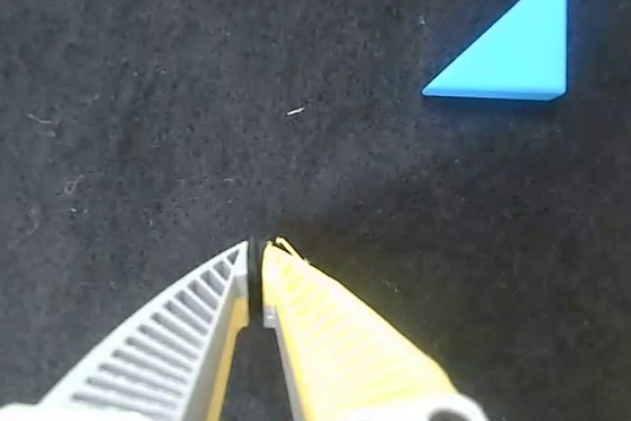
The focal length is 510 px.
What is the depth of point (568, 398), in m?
0.137
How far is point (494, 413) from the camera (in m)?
0.136
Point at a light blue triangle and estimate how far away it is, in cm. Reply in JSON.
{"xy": [510, 45], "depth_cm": 12.7}
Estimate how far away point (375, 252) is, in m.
0.135
